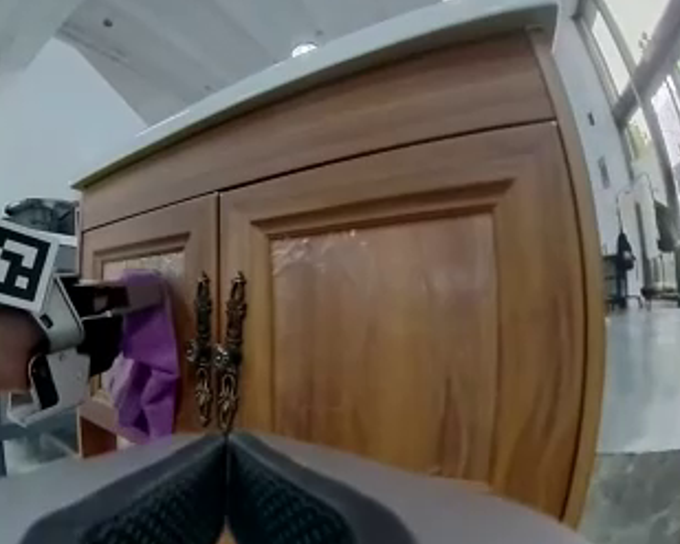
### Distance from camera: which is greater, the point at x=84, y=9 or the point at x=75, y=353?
the point at x=84, y=9

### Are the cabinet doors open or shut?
Shut

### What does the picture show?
A wooden cabinet with two doors and ornate metal handles, with a gripper holding a purple cloth at the left and another gripper's jaws at the bottom.

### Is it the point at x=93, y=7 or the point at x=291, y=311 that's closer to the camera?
the point at x=291, y=311

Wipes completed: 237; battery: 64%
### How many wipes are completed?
237 wipes are completed.

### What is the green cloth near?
The cloth is purple, not green, and it is in front of the left cabinet door.

